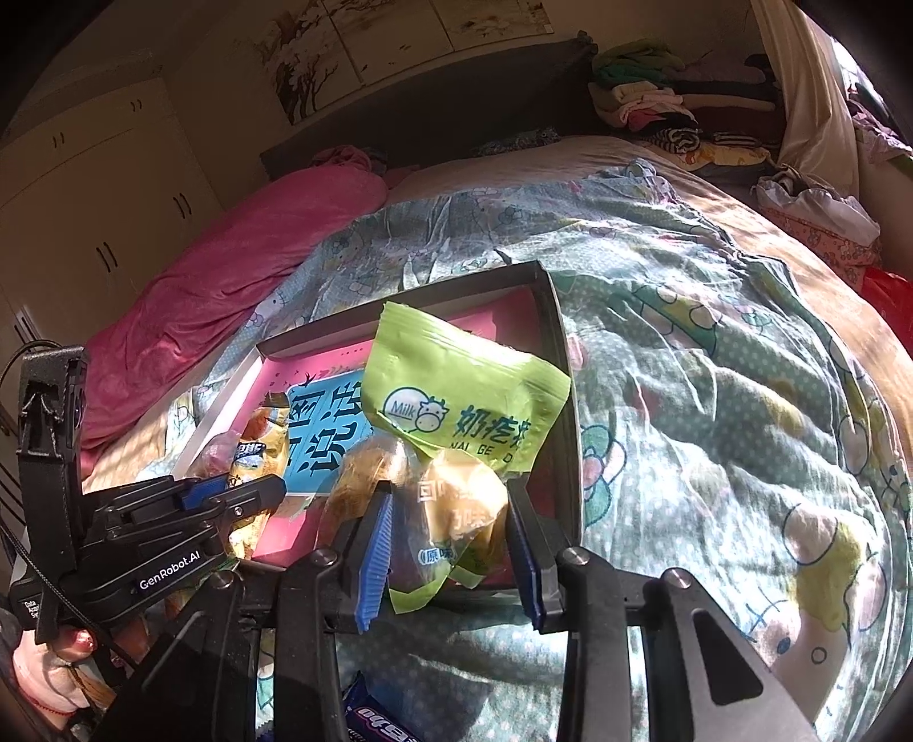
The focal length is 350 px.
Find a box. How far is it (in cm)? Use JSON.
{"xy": [508, 305], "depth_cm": 25.5}
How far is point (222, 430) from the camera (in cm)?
28.1
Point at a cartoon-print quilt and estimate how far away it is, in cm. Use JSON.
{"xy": [743, 459], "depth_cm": 12.6}
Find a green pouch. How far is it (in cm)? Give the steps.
Pixel: (439, 384)
Endpoints: (367, 361), (547, 432)
Size in pixels = sqrt((547 - 367)^2 + (432 - 361)^2) = 193 px
True size ≈ 7.0 cm
Distance = focal length * true size / size in pixels = 350 * 7.0 / 193 = 12.7 cm
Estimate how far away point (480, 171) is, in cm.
96.1
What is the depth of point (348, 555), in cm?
8.0
